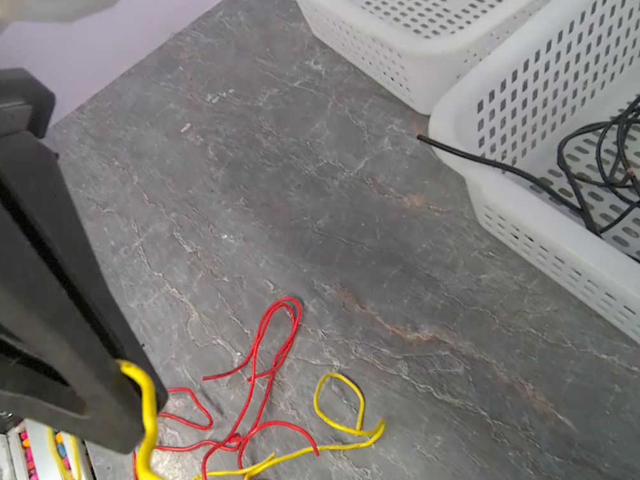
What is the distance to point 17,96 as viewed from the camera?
0.405 feet

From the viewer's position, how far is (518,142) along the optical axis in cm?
35.9

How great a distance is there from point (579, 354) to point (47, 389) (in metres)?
0.322

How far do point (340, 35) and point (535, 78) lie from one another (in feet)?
0.619

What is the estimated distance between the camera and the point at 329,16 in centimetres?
42.7

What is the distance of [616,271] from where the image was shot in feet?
0.751

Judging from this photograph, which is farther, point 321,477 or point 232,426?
point 232,426

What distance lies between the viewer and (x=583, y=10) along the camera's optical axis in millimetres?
332

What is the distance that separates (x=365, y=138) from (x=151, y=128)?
25.6cm

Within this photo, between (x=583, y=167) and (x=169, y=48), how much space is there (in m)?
0.491

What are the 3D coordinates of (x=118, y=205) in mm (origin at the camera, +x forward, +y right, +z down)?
(446, -227, -37)

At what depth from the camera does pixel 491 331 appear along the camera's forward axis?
329 mm

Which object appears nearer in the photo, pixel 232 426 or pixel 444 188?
pixel 232 426

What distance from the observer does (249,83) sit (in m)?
0.504

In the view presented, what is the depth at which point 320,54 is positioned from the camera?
0.508 meters

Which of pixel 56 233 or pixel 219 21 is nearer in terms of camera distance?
pixel 56 233

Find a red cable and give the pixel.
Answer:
[270, 375]

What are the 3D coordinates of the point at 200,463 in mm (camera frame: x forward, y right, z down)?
(304, -91, 159)
